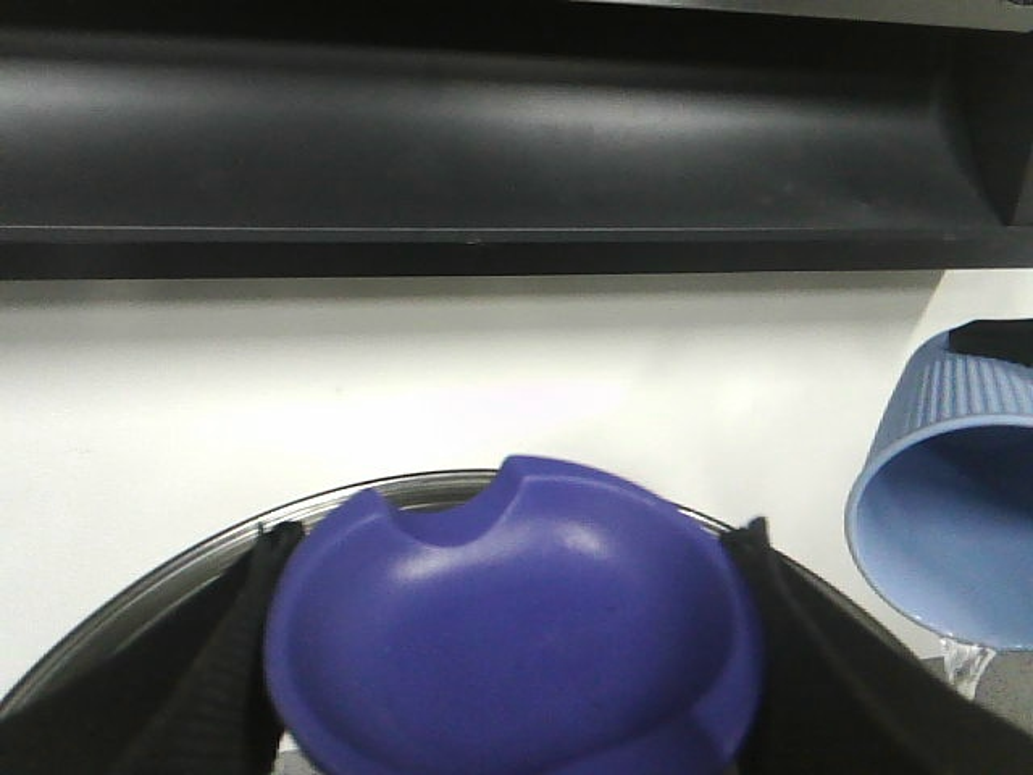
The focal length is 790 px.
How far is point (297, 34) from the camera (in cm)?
36.3
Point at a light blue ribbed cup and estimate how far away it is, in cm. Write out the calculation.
Location: (953, 485)
Edge pixels: (938, 335), (938, 635)
Apparent size = 635 − 335 = 300 px
Physical size ≈ 10.6 cm
Distance from the camera = focal length × physical size ÷ apparent size = 790 × 10.6 ÷ 300 = 27.9 cm
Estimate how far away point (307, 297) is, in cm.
41.3
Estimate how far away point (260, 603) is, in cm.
7.8
